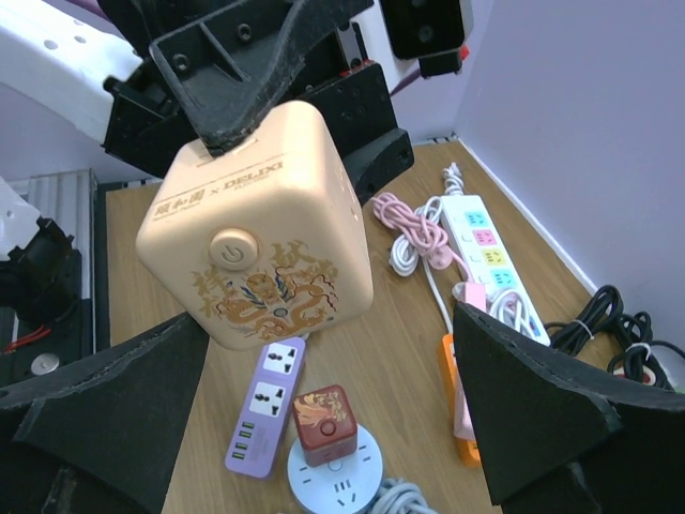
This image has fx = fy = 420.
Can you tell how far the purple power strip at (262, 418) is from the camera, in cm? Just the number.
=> 46.0
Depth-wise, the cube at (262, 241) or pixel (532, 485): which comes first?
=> pixel (532, 485)
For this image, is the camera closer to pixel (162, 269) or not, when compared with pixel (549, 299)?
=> Yep.
